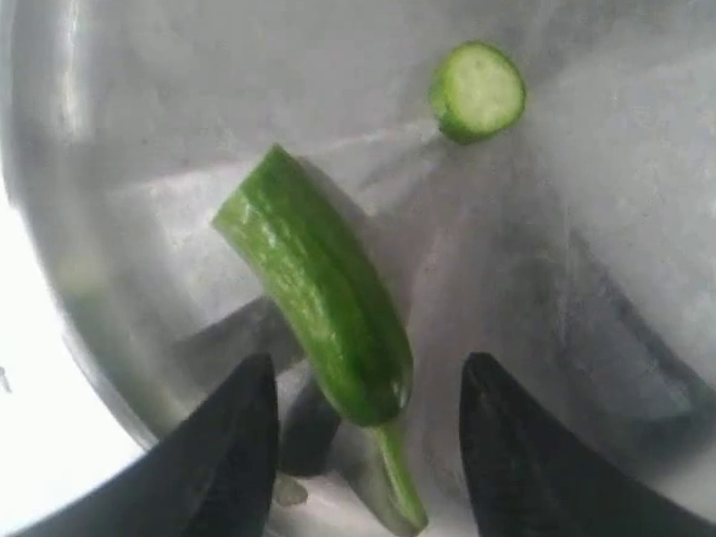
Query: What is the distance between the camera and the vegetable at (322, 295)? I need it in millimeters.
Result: 137 mm
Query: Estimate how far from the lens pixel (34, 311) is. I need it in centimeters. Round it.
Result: 15 cm
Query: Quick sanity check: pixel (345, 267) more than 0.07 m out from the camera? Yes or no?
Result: yes
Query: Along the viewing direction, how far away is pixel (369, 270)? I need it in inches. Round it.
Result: 6 in
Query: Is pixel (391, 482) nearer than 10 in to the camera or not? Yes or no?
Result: yes
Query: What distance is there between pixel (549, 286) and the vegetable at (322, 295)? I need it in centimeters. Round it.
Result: 7 cm
